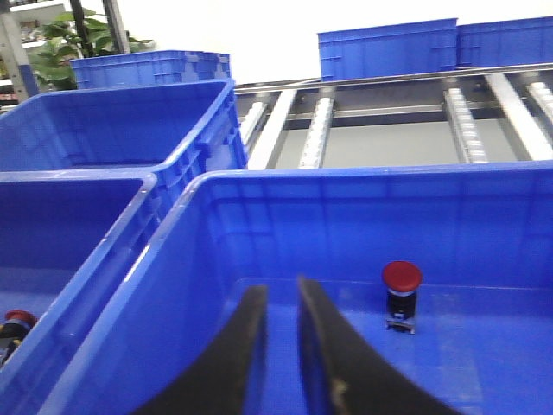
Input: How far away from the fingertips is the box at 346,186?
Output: roughly 0.343m
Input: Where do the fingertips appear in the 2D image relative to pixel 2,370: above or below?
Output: above
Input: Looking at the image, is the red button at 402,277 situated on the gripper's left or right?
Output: right
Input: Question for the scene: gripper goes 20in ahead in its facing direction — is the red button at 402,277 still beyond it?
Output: no
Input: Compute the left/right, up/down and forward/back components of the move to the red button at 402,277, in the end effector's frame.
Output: 0.123m to the right / 0.153m down / 0.274m forward
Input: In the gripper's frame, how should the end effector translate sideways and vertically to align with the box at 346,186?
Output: 0.071m to the right / 0.075m down
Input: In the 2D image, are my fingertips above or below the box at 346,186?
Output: below
